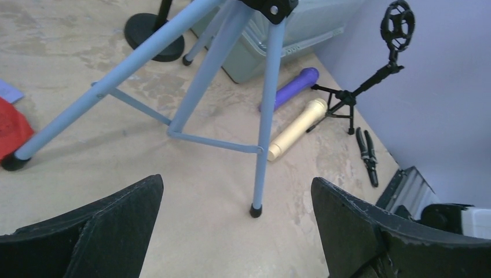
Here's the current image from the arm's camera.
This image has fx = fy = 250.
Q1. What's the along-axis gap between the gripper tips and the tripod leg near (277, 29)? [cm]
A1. 12.4 cm

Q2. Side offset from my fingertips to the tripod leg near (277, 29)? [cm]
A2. Right: 3.1 cm

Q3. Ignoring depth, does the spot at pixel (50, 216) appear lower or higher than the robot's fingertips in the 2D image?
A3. Lower

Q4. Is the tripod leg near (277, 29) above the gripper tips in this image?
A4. Yes

